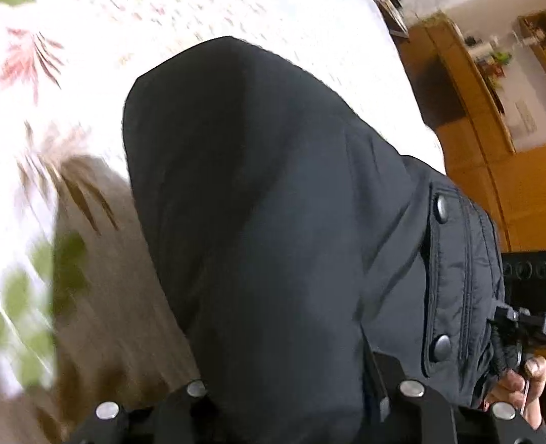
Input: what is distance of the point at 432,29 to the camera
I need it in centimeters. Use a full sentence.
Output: The distance from the camera to the point at 432,29 is 167.0 cm.
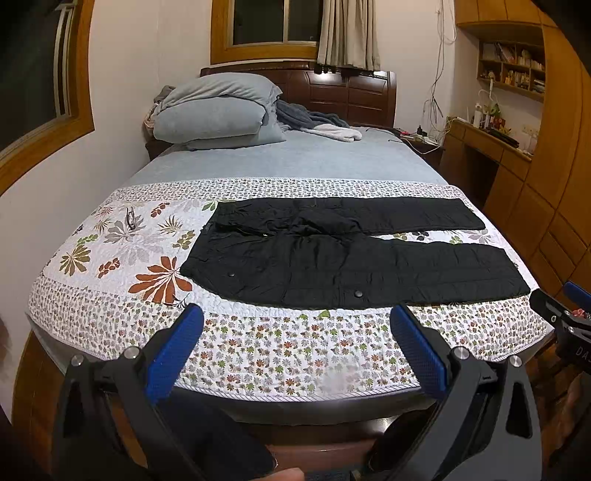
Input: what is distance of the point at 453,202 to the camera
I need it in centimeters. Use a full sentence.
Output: The distance from the camera to the point at 453,202 is 76.4 cm.
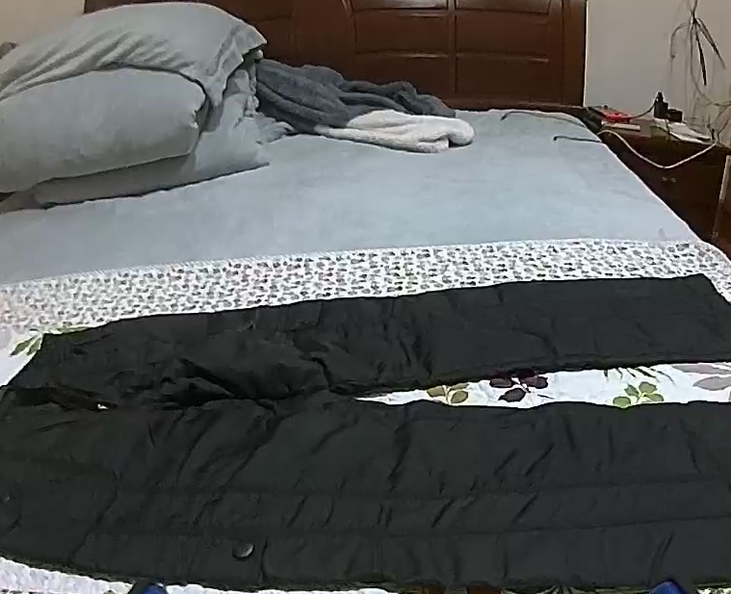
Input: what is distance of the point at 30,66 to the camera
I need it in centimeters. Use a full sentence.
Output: The distance from the camera to the point at 30,66 is 125.9 cm.
